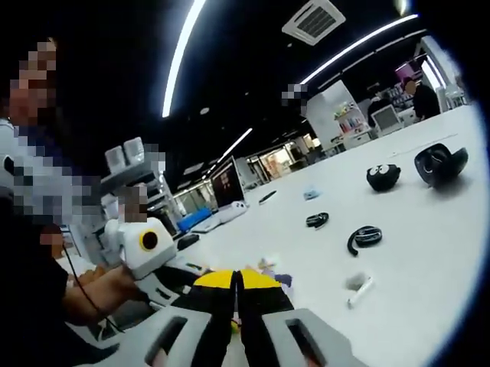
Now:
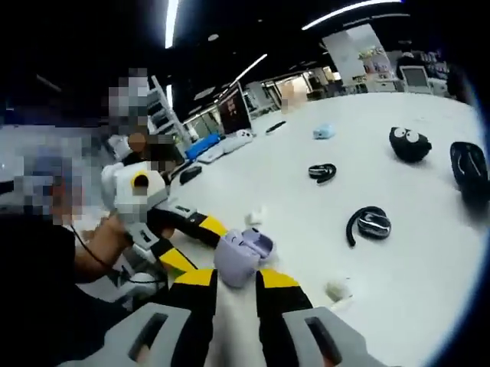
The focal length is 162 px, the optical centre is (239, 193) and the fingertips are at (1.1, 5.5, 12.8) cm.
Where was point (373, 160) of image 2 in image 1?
[357, 201]
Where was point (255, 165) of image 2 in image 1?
[255, 228]
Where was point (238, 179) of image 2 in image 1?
[241, 240]
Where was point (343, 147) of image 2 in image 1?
[331, 200]
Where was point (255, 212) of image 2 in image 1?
[267, 256]
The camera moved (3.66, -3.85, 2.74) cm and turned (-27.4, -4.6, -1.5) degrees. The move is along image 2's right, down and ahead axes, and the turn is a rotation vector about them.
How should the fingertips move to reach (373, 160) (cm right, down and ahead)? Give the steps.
Match in image 1: (357, 201)
Lens distortion: too large to triangulate
Depth by eye: about 16.6 cm
Right of the camera: about 18.9 cm
Down from the camera: about -4.6 cm
From the fingertips = (right, down, depth) - fingertips = (18.9, -4.6, 16.6) - (1.1, 5.5, 12.8) = (17.8, -10.1, 3.8) cm
Would closing now pinch that exact spot? no
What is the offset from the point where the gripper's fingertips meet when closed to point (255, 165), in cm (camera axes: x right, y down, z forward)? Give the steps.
Match in image 1: (255, 228)
Lens distortion: too large to triangulate
Depth by eye: about 36.3 cm
Right of the camera: about 3.7 cm
Down from the camera: about -6.4 cm
From the fingertips = (right, down, depth) - fingertips = (3.7, -6.4, 36.3) - (1.1, 5.5, 12.8) = (2.6, -11.9, 23.5) cm
Would closing now pinch that exact spot? no
